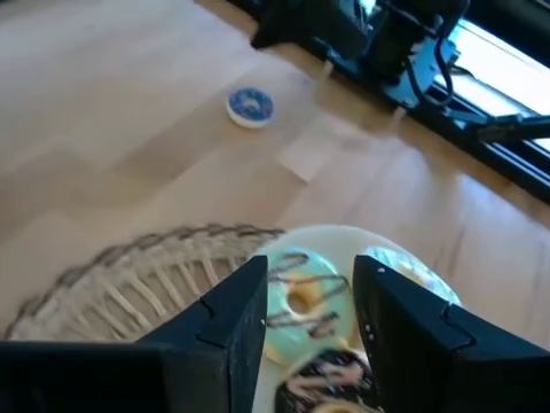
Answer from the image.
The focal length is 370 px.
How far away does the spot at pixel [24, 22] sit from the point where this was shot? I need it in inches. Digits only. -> 15.3
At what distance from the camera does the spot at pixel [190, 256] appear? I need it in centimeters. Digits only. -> 28.5
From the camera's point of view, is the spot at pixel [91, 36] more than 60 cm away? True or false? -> False.
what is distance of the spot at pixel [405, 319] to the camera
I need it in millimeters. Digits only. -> 70
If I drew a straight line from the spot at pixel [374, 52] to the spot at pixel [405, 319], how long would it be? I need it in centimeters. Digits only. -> 43.9
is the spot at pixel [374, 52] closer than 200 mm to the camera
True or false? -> False.
